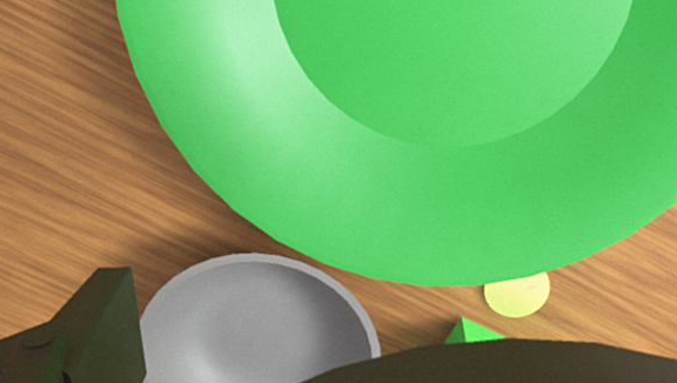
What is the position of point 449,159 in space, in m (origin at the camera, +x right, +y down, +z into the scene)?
(0.037, -0.011, 0.273)

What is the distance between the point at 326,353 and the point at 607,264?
0.108m

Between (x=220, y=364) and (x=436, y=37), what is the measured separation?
5.75 inches

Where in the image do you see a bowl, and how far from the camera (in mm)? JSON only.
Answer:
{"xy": [245, 336], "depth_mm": 305}

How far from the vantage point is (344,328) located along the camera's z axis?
29.6cm

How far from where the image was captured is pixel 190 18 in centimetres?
24.8

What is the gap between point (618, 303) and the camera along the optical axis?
0.979ft

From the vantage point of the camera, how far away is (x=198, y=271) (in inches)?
10.72

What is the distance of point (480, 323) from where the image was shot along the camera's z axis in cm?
30.4

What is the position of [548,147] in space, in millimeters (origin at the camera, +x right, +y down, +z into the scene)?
(70, -15, 268)

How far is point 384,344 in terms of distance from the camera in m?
0.309

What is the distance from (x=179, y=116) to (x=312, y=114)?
4.2 cm

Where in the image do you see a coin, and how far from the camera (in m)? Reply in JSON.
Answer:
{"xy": [517, 295], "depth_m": 0.296}

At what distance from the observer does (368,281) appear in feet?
0.979

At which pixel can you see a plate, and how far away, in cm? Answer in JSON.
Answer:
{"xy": [455, 64], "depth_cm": 26.1}

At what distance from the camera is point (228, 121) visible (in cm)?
26.0
